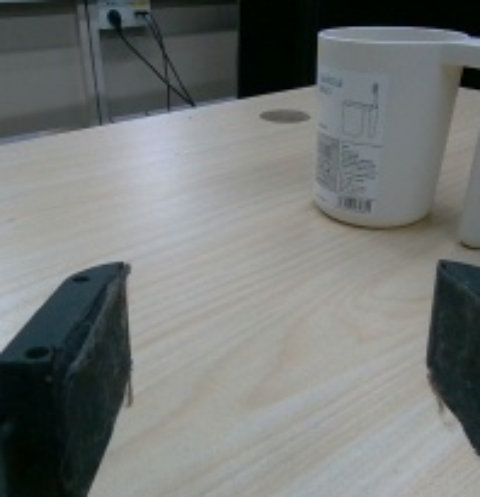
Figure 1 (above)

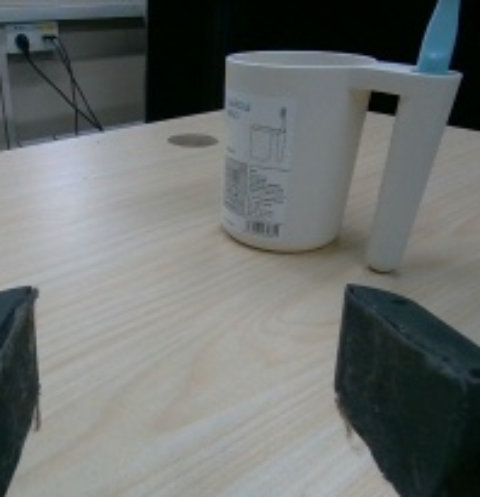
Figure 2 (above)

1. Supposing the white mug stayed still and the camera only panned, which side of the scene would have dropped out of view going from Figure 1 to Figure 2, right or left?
left
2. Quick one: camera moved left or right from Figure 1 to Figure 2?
right
